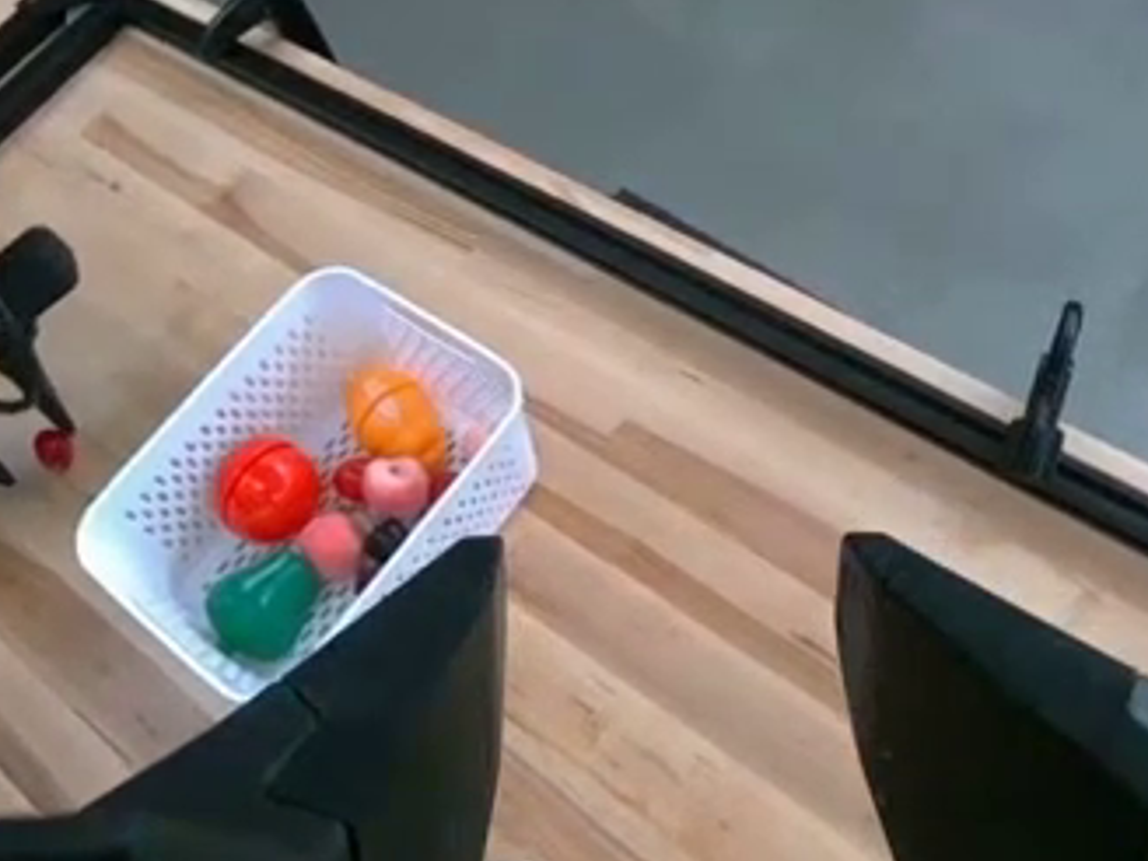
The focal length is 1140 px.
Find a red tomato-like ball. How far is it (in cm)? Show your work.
Position in the image: (264, 488)
Opposite edges: (236, 535), (297, 445)
Size in pixels = √((297 - 236)² + (535 - 445)²) = 109 px
Actual size ≈ 5.5 cm
Depth = focal length × actual size / size in pixels = 1140 × 5.5 / 109 = 57.5 cm
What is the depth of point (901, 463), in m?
0.57
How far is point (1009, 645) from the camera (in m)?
0.08
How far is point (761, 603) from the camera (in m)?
0.55
